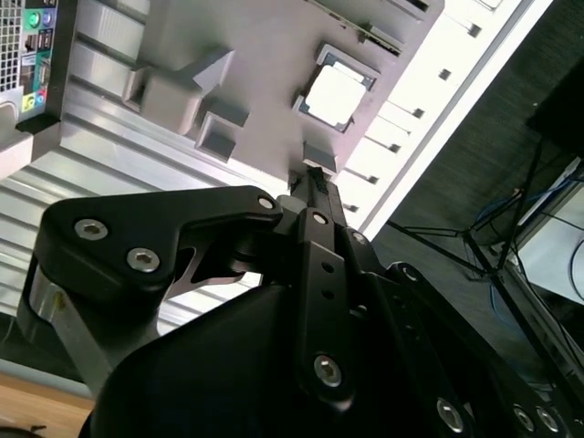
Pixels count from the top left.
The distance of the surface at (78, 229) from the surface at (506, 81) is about one hundred thirty-four centimetres.
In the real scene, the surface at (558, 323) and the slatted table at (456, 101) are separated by one hundred centimetres, point to point.
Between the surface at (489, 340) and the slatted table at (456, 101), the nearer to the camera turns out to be the slatted table at (456, 101).
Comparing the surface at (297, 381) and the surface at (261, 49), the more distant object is the surface at (261, 49).
